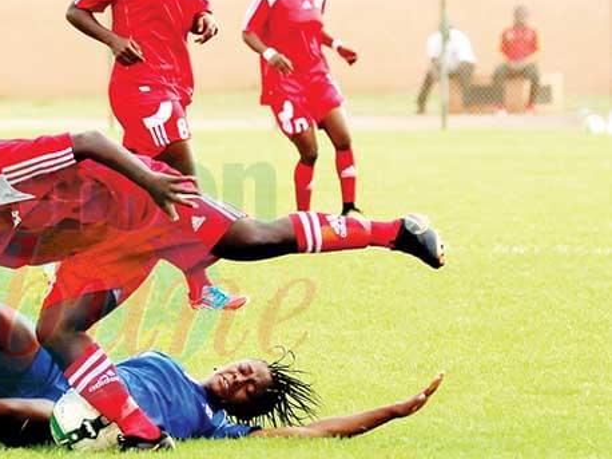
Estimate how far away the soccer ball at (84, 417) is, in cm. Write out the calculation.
Edge pixels: (50, 430), (118, 430)
Physical size ≈ 21.4 cm
Size in the image = 118 − 50 = 68 px
Focal length ≈ 3990 px
Depth = focal length × physical size / size in the image = 3990 × 21.4 / 68 = 1255.7 cm
